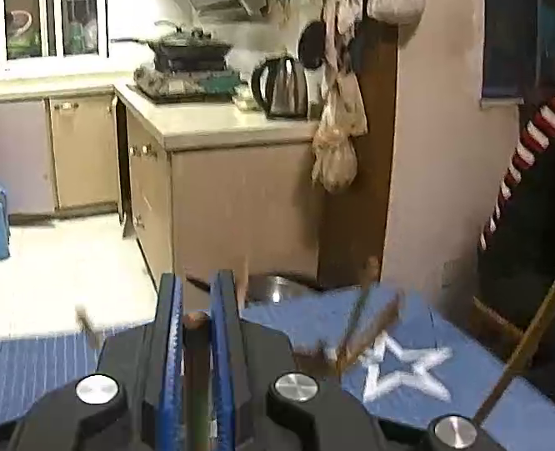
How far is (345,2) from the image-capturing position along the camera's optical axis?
1299 mm

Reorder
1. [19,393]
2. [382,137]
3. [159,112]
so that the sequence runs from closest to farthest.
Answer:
1. [19,393]
2. [382,137]
3. [159,112]

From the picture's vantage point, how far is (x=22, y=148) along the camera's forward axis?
2568 millimetres

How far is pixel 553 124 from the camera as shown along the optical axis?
101.2 cm

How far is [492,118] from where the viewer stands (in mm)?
1556

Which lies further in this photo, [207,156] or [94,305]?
[94,305]

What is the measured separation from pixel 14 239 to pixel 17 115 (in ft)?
2.27

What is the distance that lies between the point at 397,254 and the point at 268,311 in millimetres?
925

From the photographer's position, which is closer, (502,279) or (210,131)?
(502,279)

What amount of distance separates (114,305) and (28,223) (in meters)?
1.12

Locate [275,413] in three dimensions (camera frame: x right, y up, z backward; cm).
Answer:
(0.0, -3.0, -7.9)

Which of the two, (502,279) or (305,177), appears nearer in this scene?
(502,279)

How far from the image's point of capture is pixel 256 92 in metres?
1.64

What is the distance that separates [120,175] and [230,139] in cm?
143.1

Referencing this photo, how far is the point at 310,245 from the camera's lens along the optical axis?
1776 millimetres

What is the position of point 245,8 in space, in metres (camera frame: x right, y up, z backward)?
(-0.115, 0.884, -1.970)

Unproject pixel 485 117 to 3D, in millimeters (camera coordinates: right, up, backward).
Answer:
(681, 328, -1537)

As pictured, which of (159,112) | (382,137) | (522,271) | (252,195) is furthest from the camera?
(159,112)

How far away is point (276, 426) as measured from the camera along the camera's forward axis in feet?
0.26

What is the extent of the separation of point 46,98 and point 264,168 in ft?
5.32

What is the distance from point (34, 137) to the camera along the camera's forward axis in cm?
257.1

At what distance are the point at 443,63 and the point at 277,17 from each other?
80.7 centimetres

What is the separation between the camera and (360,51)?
1.37 meters
